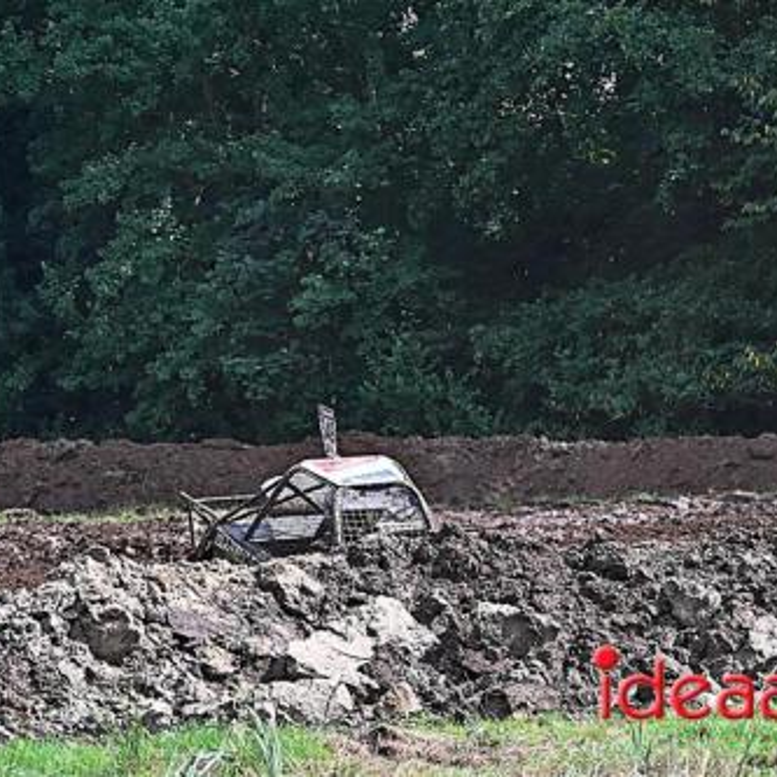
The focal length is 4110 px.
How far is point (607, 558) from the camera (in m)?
22.03
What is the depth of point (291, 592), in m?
21.28
